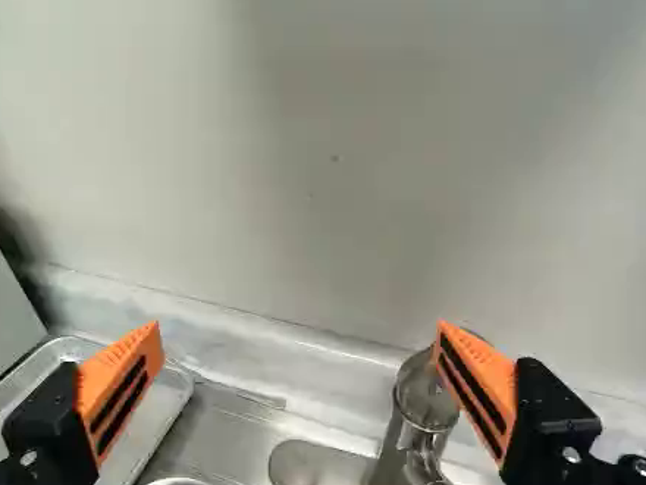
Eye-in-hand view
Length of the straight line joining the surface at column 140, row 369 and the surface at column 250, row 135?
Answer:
0.216 m
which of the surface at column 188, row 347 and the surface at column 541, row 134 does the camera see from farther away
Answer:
The surface at column 188, row 347
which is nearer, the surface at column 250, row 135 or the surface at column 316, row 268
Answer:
The surface at column 250, row 135
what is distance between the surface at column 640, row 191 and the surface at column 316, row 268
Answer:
0.259 m
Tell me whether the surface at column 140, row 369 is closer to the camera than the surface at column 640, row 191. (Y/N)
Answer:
Y
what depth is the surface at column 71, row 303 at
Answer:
0.465 m
